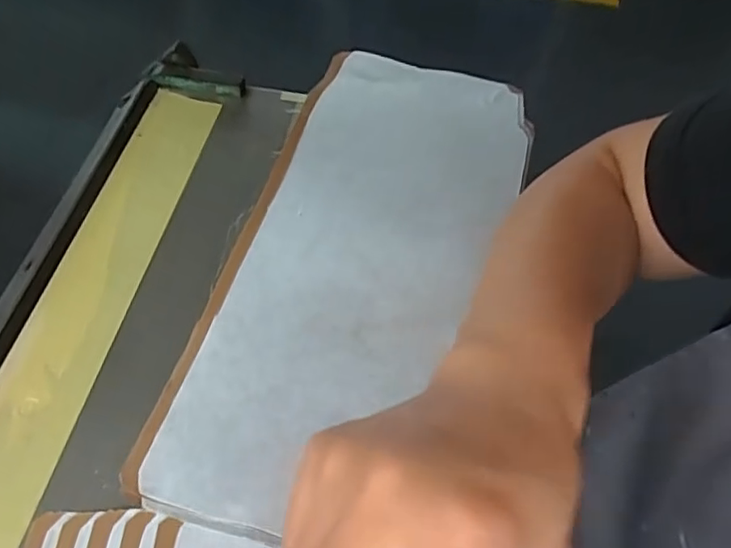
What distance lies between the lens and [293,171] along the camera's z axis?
446mm

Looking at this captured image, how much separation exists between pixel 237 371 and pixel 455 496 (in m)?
0.232

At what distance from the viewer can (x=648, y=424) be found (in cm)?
29.4

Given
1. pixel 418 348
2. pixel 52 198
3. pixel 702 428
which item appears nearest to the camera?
pixel 702 428

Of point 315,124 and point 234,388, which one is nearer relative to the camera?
point 234,388

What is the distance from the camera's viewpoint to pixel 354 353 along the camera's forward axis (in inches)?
14.42

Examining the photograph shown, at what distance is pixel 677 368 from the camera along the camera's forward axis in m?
0.288

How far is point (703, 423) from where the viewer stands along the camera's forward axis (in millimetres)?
257

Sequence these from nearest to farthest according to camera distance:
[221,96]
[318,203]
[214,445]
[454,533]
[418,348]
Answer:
[454,533] → [214,445] → [418,348] → [318,203] → [221,96]

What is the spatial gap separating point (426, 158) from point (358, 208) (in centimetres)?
8.1

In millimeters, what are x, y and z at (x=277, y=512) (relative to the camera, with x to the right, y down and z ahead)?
(-46, 125, 298)

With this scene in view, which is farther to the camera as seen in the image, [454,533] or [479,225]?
[479,225]

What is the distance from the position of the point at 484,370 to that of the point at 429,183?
28.1cm

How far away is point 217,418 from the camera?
1.084 feet

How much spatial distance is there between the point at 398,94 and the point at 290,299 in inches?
9.16

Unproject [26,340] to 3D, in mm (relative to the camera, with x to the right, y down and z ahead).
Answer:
(-215, 42, 356)

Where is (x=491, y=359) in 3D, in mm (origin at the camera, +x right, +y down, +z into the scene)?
(45, 31, 214)

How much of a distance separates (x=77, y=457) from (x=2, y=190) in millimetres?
1592

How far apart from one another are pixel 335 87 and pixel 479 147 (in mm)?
137

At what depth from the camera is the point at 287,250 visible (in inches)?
16.21

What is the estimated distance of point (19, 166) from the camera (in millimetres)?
1683

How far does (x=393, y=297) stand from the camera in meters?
0.397

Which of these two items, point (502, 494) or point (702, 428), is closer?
point (502, 494)
